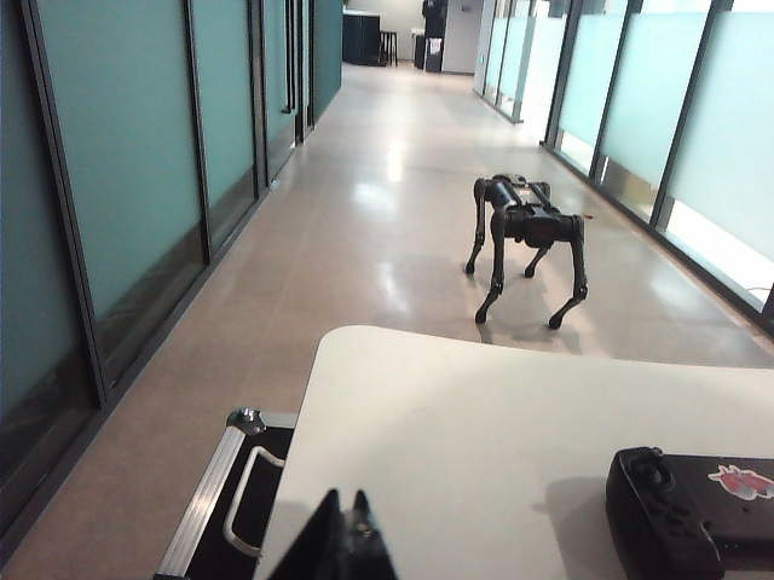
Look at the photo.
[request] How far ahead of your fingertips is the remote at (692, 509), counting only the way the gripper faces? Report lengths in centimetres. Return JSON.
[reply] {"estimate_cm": 18.7}
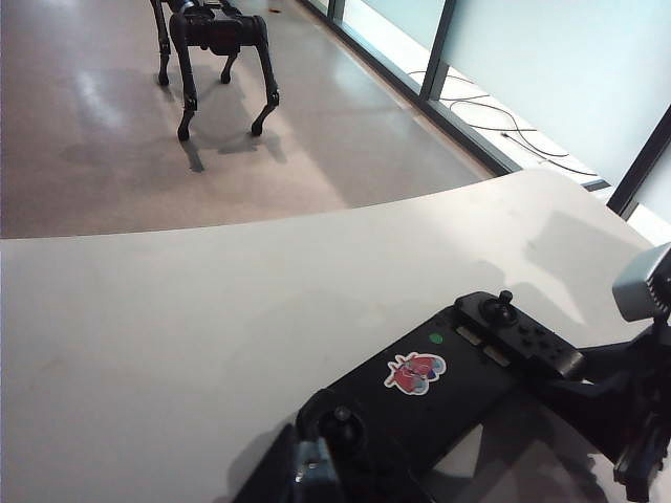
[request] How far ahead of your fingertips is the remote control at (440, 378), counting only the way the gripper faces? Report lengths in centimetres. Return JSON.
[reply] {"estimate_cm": 19.1}
